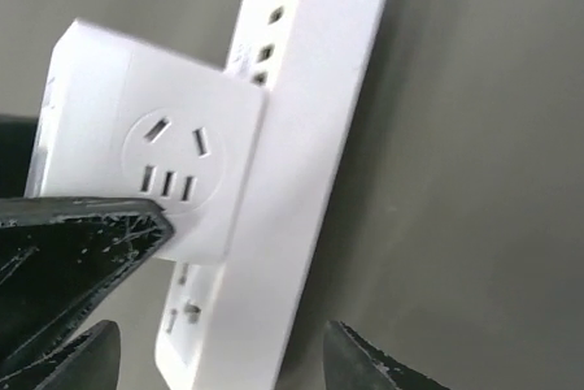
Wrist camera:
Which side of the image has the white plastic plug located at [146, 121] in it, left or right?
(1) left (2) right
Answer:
(1)
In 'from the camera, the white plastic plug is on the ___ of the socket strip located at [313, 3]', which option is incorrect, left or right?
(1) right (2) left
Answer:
(1)
